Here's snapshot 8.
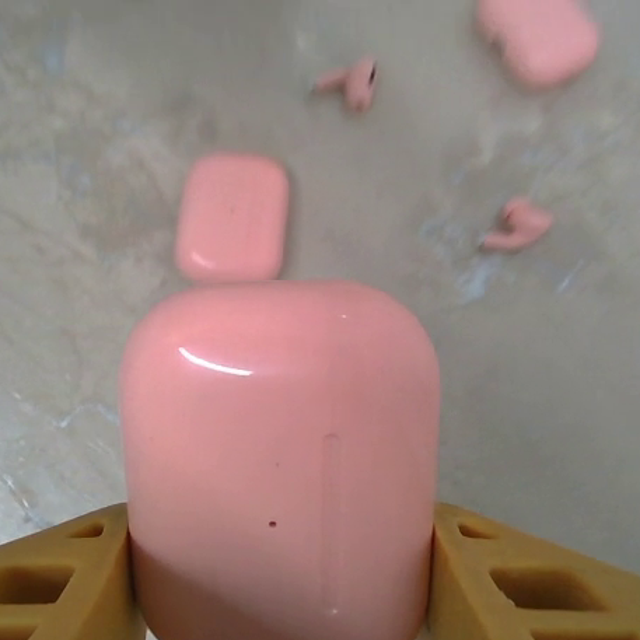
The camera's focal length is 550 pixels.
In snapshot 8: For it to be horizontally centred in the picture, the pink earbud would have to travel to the left.
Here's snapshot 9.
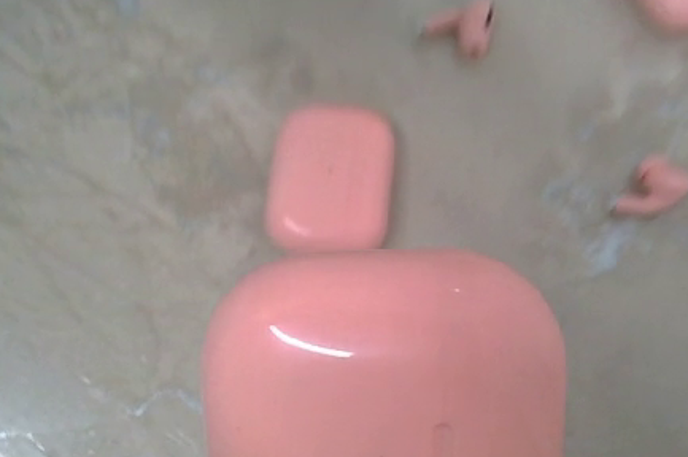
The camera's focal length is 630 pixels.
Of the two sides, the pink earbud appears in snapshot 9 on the right.
